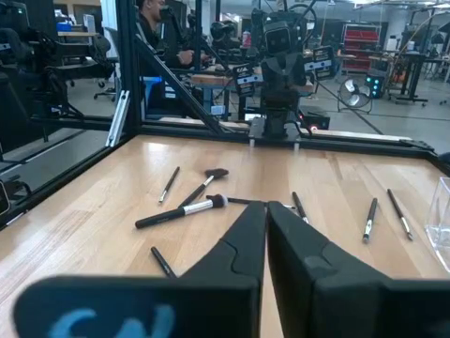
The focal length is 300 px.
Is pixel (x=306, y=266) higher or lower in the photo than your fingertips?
Pixel (x=306, y=266) is lower in the photo.
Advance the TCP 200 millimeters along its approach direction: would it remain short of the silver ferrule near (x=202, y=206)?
Yes.
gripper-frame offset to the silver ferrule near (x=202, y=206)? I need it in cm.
Shift 5.9 centimeters left, 15.1 centimeters down and 29.2 centimeters forward.
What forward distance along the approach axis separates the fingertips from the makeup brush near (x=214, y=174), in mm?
About 412 millimeters along the axis.
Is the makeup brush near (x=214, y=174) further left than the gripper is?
Yes.
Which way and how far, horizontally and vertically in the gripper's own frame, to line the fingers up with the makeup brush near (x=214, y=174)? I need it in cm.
To center the makeup brush near (x=214, y=174) on the tool axis, the gripper moves 5.0 centimeters left and 15.1 centimeters down.
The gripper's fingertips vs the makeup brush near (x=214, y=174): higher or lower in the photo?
The gripper's fingertips are lower in the photo.
